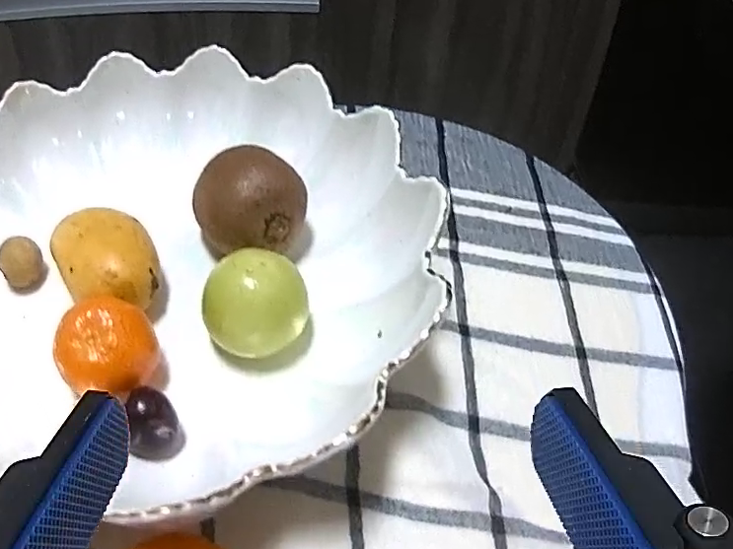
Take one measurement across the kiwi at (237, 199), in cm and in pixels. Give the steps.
Physical size: about 5.9 cm
Endpoints: (192, 203), (307, 195)
Apparent size = sqrt((307 - 192)^2 + (203 - 195)^2) = 115 px
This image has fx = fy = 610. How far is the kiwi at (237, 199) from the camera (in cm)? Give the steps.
Depth = focal length * physical size / apparent size = 610 * 5.9 / 115 = 31.3 cm
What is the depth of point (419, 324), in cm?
22.9
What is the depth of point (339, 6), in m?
0.78
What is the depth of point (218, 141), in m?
0.36
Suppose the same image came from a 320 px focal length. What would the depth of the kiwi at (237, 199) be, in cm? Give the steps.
Depth = focal length * physical size / apparent size = 320 * 5.9 / 115 = 16.4 cm
